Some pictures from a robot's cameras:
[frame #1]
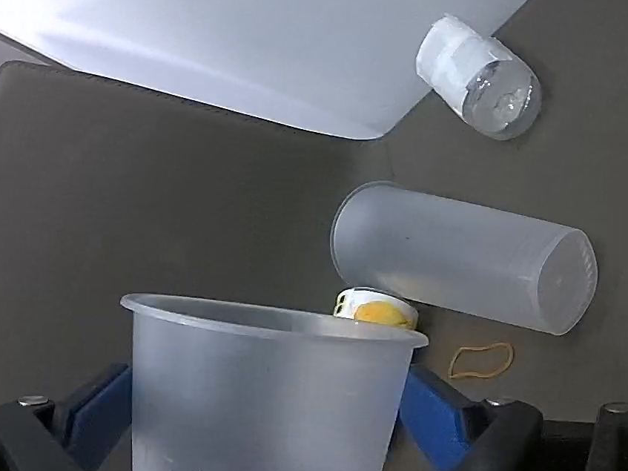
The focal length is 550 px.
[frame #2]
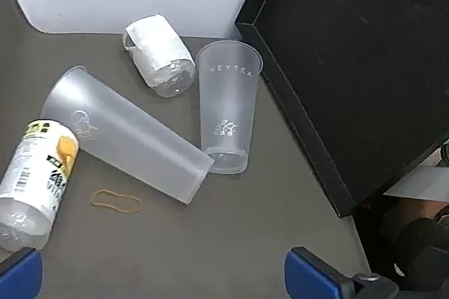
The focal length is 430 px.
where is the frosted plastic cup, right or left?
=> left
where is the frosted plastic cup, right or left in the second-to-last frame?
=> right
